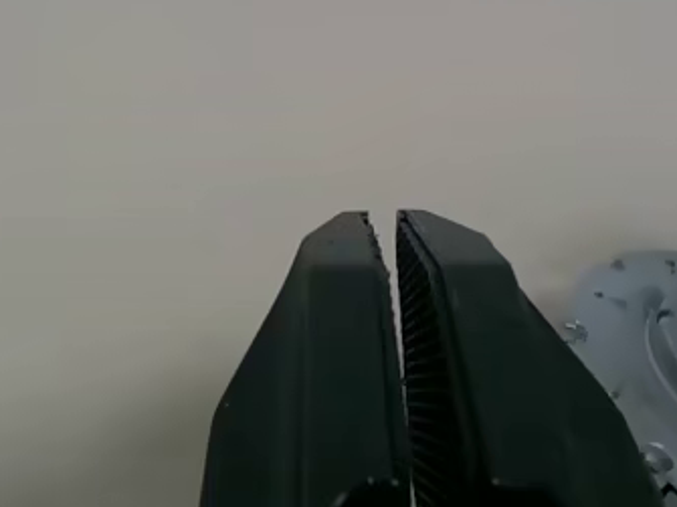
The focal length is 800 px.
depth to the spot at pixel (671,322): 18 cm
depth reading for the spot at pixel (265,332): 7 cm
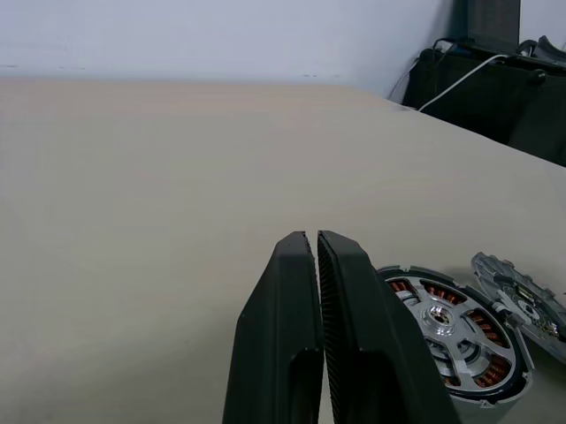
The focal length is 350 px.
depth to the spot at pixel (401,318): 6 cm
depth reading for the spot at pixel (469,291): 20 cm
